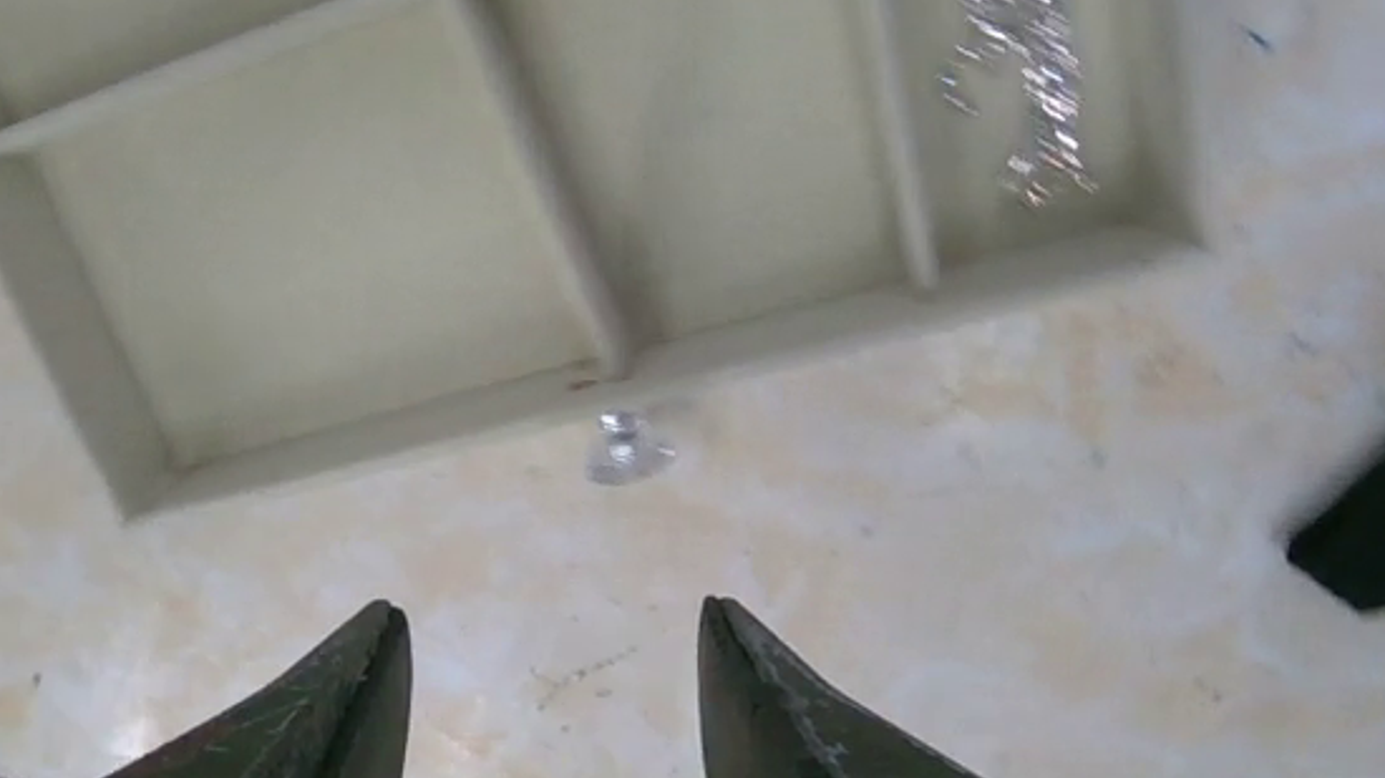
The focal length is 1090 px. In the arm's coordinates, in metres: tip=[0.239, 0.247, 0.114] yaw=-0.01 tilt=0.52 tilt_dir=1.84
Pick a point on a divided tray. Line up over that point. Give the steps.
Divided tray: pixel (94, 396)
Where the gripper would land: (631, 401)
Gap right in the picture ~ -0.132 m
Gap up in the picture ~ -0.007 m
Picture right, in the arm's axes = (cos(yaw), sin(yaw)) = (cos(-0.01), sin(-0.01)) = (1.000, -0.010)
Picture up, in the arm's axes = (-sin(yaw), cos(yaw)) = (0.010, 1.000)
Move = gap right * picture right + gap up * picture up = -0.132 * (1.000, -0.010) + (-0.007) * (0.010, 1.000) = (-0.132, -0.006) m
Goal = tip + move = (0.239, 0.247) + (-0.132, -0.006) = (0.107, 0.241) m
Distance to move = sqrt((-0.132)**2 + (-0.006)**2) = 0.132 m
Lined up before moving (within 0.02 m)? 0.132 >= 0.02, so no
